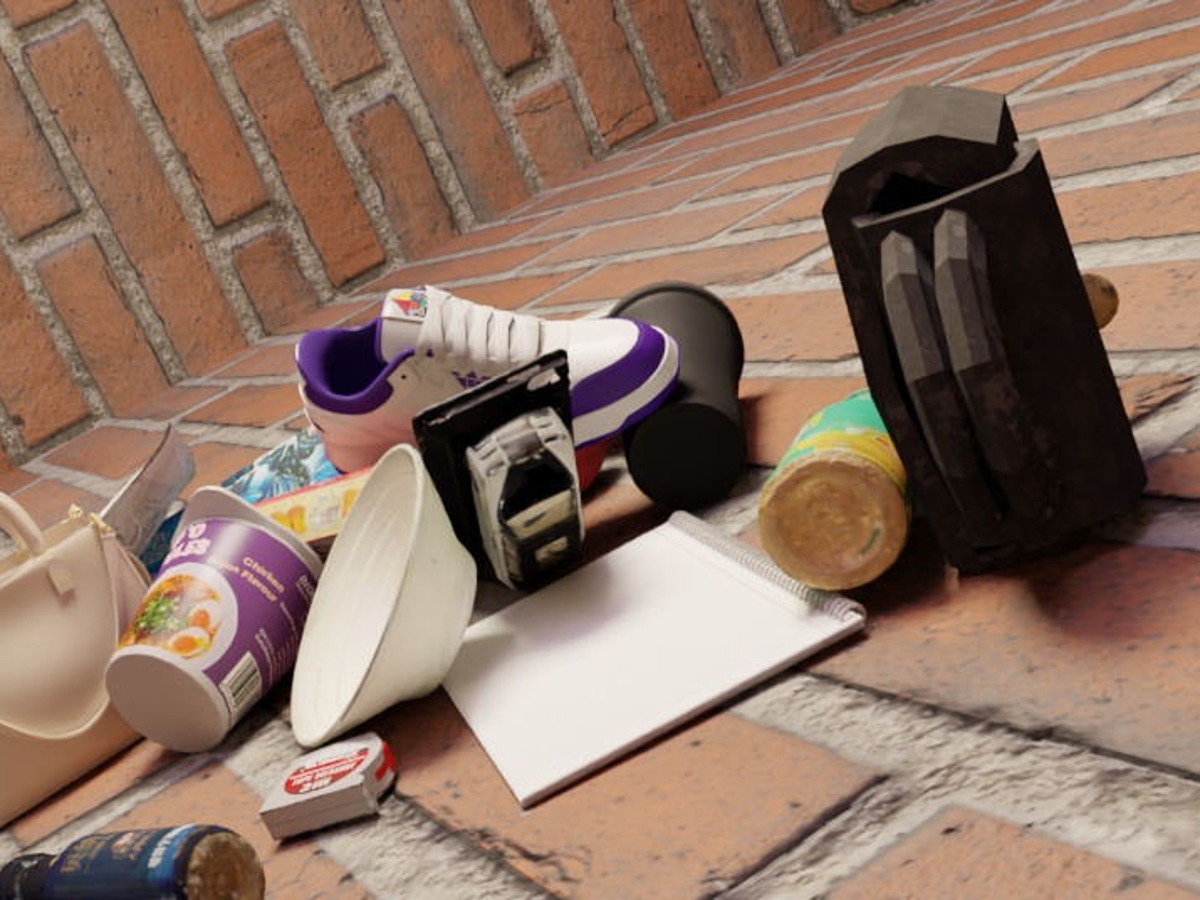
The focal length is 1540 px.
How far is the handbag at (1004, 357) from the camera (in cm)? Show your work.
Opposite edges: (897, 94), (1047, 550)
Actual size across the line of sight ≈ 20.9 cm
Size in pixels = √((1047 - 897)² + (550 - 94)²) = 480 px
Depth = focal length × actual size / size in pixels = 1540 × 20.9 / 480 = 67.1 cm
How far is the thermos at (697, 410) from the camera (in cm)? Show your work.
Opposite edges: (671, 282), (694, 511)
Actual size across the line of sight ≈ 15.2 cm
Size in pixels = √((694 - 671)² + (511 - 282)²) = 230 px
Depth = focal length × actual size / size in pixels = 1540 × 15.2 / 230 = 101.8 cm
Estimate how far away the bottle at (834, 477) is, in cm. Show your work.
Opposite edges: (854, 392), (854, 589)
Actual size across the line of sight ≈ 10.0 cm
Size in pixels = 589 - 392 = 197 px
Depth = focal length × actual size / size in pixels = 1540 × 10.0 / 197 = 78.2 cm
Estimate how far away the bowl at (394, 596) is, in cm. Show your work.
Opposite edges: (419, 452), (301, 747)
Actual size across the line of sight ≈ 17.7 cm
Size in pixels = √((419 - 301)² + (747 - 452)²) = 318 px
Depth = focal length × actual size / size in pixels = 1540 × 17.7 / 318 = 85.7 cm
